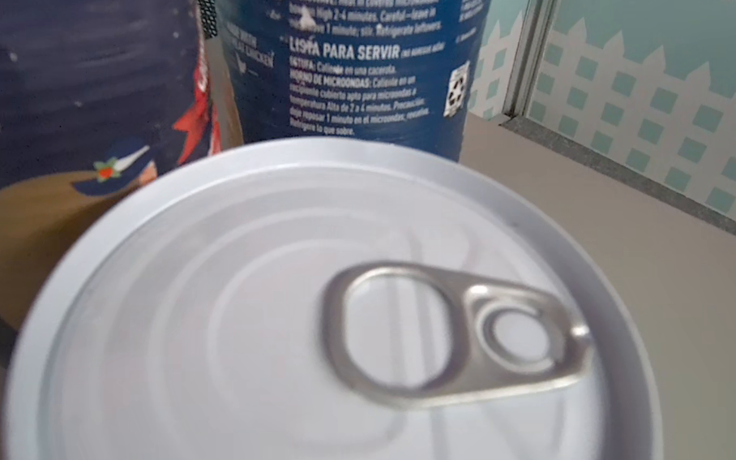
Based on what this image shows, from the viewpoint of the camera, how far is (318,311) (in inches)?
3.02

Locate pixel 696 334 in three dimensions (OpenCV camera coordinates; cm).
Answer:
(8.8, 2.6, 15.8)

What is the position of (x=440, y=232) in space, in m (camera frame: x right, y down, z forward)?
(0.011, 0.000, 0.089)

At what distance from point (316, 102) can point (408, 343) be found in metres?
0.085

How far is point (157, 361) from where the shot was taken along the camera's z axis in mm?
68

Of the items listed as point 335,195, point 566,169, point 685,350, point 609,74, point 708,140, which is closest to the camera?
point 335,195

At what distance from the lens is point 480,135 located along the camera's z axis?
22.2 centimetres

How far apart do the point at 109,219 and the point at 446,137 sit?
0.110 meters

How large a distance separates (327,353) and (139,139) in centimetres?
5.5

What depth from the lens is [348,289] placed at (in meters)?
0.079

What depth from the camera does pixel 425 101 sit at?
0.495 ft

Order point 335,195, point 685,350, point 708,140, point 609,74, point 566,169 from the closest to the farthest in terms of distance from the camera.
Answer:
1. point 335,195
2. point 685,350
3. point 566,169
4. point 708,140
5. point 609,74

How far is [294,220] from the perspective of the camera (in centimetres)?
8.7

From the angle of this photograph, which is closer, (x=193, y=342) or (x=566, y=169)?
(x=193, y=342)

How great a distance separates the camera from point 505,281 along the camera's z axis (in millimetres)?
84

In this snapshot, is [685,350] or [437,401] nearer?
[437,401]

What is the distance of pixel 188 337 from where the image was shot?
0.071 metres

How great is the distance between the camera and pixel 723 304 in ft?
0.547

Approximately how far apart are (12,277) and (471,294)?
0.088 meters

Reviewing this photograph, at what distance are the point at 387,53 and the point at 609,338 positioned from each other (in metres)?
0.081

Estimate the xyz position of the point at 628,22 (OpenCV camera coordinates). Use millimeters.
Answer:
(372, -282, 809)

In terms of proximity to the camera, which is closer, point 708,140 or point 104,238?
point 104,238
